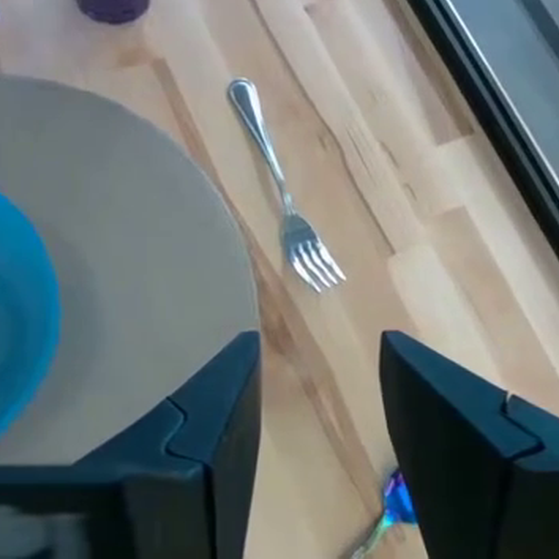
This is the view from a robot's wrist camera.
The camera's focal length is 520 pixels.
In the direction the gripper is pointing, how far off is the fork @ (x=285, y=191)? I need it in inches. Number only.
11.6
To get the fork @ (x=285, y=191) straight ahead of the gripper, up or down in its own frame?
down
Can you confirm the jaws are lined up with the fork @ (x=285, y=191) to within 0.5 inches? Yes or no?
no
